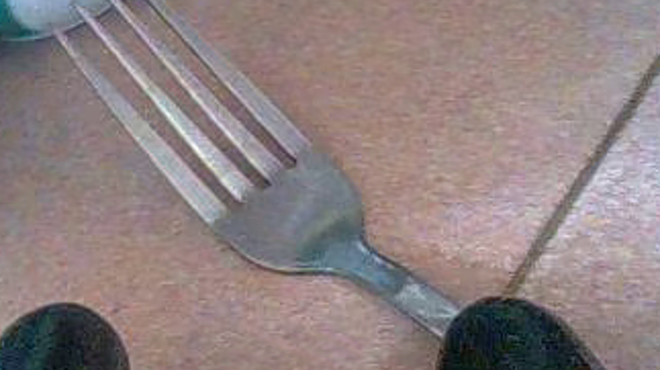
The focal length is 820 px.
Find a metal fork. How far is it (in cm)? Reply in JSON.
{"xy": [293, 219], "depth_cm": 13.5}
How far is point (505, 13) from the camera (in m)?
0.144
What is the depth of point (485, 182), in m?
0.127
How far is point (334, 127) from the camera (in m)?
0.143
